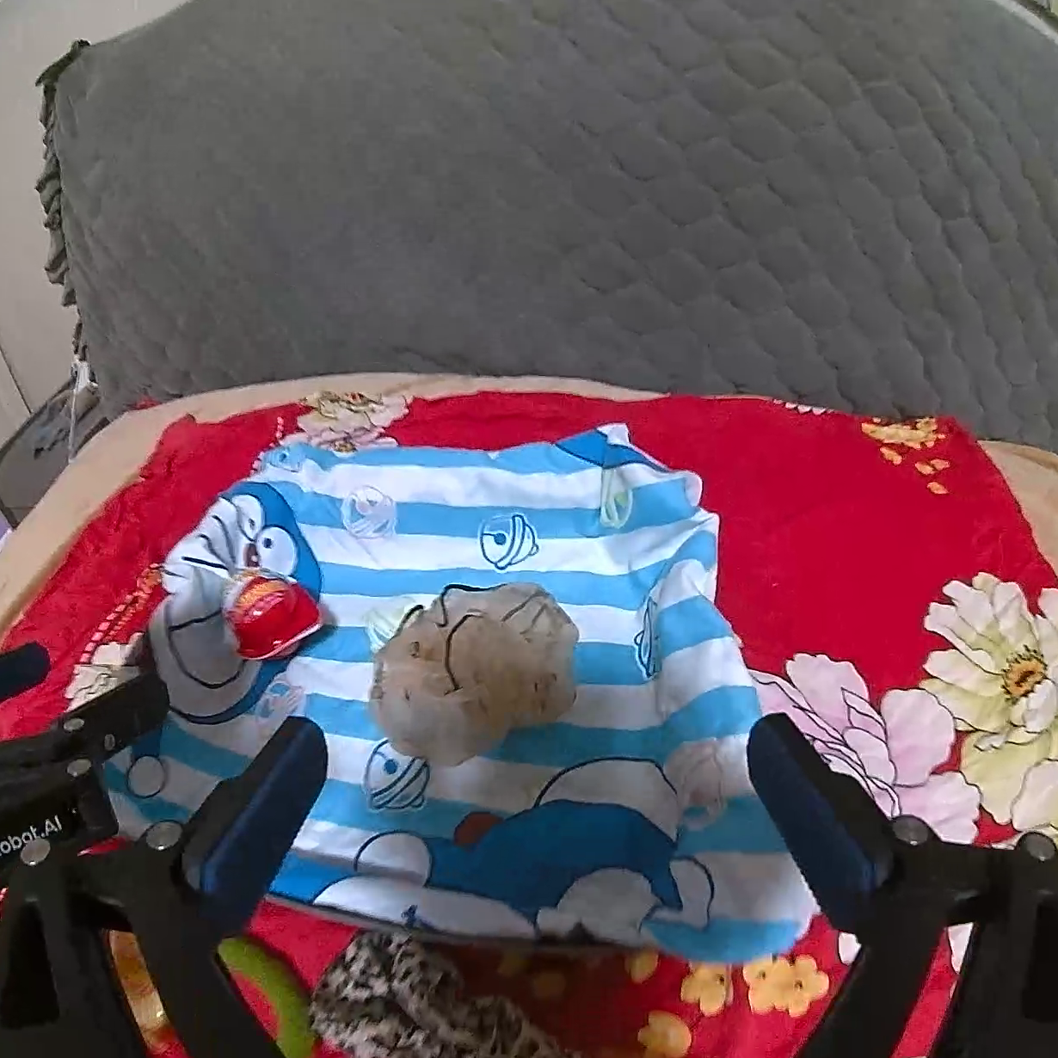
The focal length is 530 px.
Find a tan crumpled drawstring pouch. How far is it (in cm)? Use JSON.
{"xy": [477, 671], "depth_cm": 22.2}
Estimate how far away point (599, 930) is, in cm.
15.8
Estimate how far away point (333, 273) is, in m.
0.441
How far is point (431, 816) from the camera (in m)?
0.219
